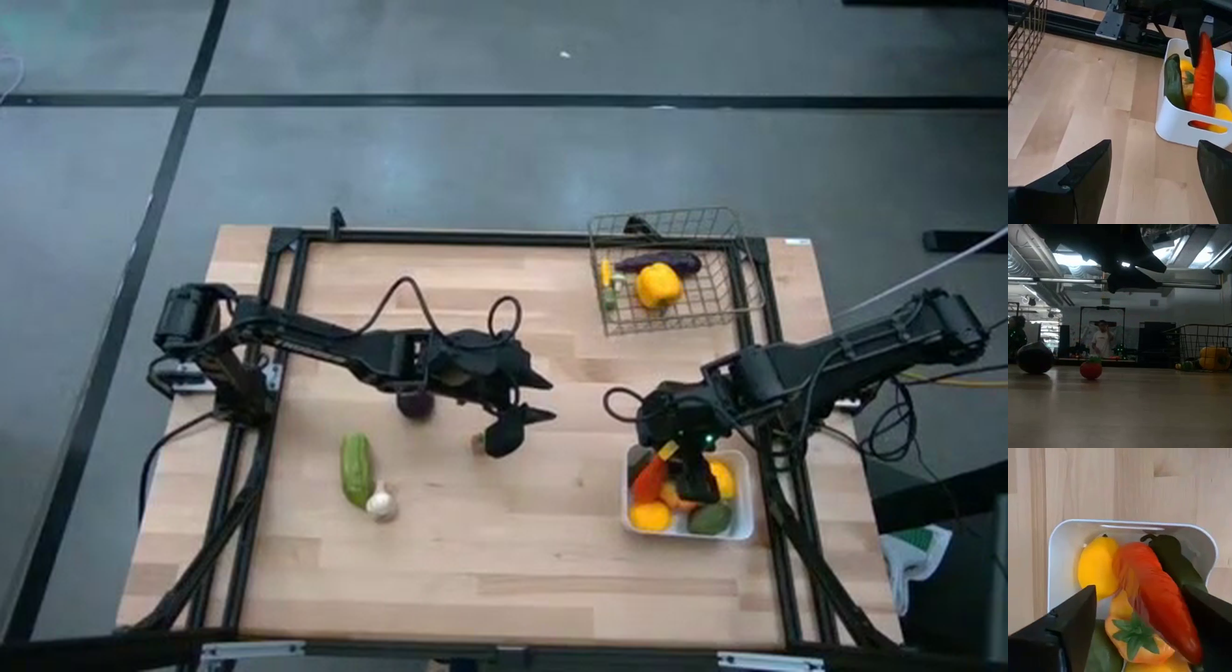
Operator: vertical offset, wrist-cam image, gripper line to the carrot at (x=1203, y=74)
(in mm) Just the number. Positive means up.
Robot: 14
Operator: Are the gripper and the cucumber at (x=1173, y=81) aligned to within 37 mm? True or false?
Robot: False
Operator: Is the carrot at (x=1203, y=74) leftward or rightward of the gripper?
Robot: right
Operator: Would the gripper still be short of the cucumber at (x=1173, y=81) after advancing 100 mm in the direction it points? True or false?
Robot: True
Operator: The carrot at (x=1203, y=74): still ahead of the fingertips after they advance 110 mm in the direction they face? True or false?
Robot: True
